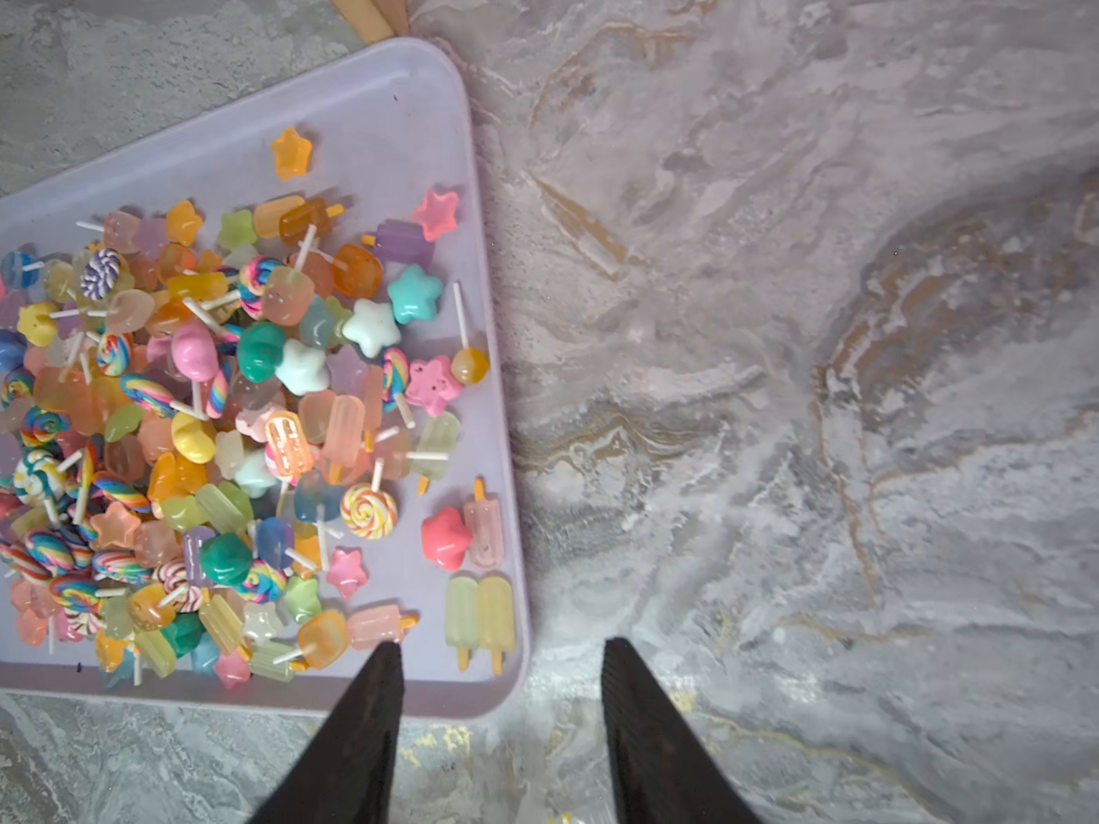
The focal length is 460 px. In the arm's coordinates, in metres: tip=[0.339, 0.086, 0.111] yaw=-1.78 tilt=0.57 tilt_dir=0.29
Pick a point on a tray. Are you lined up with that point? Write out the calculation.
Tray: at (379, 107)
Where the gripper would land: (568, 544)
Offset right in the picture ≈ -0.085 m
Offset up in the picture ≈ 0.180 m
Picture right, in the arm's axes = (cos(yaw), sin(yaw)) = (cos(-1.78), sin(-1.78)) = (-0.208, -0.978)
Picture up, in the arm's axes = (-sin(yaw), cos(yaw)) = (0.978, -0.208)
Move = offset right × picture right + offset up × picture up = -0.085 × (-0.208, -0.978) + 0.180 × (0.978, -0.208) = (0.194, 0.046) m
Goal = tip + move = (0.339, 0.086) + (0.194, 0.046) = (0.533, 0.132) m
Length of the move = √(0.194² + 0.046²) = 0.199 m
Lined up (within 0.02 m)? 0.199 ≥ 0.02, so no
